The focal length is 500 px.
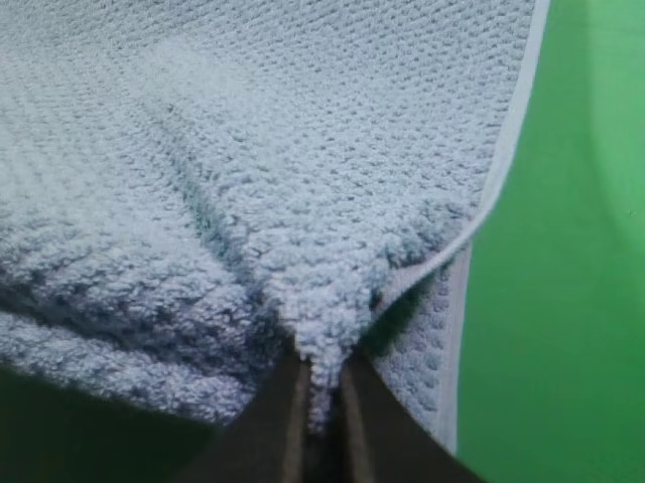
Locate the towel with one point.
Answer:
(253,171)

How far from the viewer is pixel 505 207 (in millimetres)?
276

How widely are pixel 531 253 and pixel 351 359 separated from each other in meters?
0.20

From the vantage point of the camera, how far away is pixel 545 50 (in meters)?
0.29

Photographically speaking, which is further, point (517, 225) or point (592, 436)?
point (517, 225)

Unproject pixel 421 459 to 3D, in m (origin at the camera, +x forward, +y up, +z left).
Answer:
(0.070, -0.032, -0.014)

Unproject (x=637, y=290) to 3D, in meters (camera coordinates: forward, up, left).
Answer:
(0.259, -0.032, -0.163)

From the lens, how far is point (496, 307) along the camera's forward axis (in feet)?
0.87

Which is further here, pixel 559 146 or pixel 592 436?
pixel 559 146

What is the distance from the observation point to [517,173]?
0.28 m

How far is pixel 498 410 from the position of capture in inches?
10.02

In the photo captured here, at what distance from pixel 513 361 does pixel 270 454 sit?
0.22 metres

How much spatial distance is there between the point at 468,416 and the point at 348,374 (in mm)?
181

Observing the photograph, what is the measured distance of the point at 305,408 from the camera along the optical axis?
0.09 meters

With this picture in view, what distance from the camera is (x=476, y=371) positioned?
0.26 meters

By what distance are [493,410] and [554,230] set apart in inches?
3.95

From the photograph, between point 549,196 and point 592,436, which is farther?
point 549,196

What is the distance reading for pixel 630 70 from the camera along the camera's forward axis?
11.07 inches
